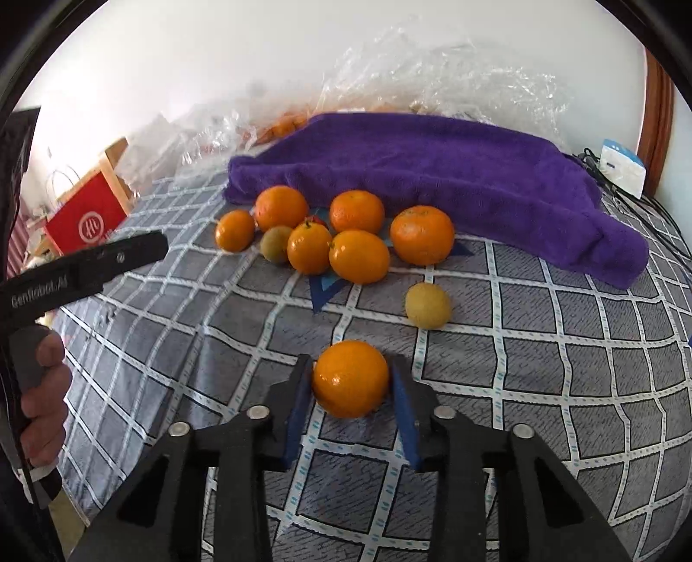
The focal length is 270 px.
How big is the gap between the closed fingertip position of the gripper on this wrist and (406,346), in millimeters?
29

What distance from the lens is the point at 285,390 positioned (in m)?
0.090

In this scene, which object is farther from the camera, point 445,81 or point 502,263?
point 445,81

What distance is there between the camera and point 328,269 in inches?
6.82

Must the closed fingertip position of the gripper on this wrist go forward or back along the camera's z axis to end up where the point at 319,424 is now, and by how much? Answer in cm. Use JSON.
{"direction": "back", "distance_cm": 1.8}

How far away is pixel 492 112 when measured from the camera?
304 millimetres

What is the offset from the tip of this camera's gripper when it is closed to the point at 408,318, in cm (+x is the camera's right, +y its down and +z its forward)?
(2.8, -2.4, 0.7)

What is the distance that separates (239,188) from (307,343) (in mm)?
198

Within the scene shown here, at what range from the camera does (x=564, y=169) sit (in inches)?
7.33

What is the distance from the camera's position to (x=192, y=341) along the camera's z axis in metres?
0.143

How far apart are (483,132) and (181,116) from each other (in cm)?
73.9

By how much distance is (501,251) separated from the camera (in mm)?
166

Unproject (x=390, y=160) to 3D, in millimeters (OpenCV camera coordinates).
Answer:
(43, -149, 267)

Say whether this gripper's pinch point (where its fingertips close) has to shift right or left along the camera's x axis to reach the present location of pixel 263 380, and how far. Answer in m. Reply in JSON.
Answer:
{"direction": "left", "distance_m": 0.047}

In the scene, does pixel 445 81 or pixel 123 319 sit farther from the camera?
pixel 445 81

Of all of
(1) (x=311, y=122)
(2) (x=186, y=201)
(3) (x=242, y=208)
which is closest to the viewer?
(3) (x=242, y=208)

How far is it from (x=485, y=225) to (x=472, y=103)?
30.2 centimetres

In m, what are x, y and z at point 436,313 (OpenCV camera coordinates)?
(0.042, 0.009, 0.128)

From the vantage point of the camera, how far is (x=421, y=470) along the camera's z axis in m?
0.063

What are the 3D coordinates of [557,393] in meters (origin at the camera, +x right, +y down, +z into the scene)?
(0.105, 0.050, 0.099)

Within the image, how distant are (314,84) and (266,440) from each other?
576 mm

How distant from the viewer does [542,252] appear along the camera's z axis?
15.4 cm

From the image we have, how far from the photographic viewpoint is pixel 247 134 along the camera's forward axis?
340 millimetres

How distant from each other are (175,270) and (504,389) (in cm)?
25.5

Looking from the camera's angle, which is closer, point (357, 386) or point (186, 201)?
point (357, 386)

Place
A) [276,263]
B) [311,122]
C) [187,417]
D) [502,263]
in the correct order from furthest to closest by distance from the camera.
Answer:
[311,122], [276,263], [502,263], [187,417]

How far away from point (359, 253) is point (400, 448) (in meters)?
0.102
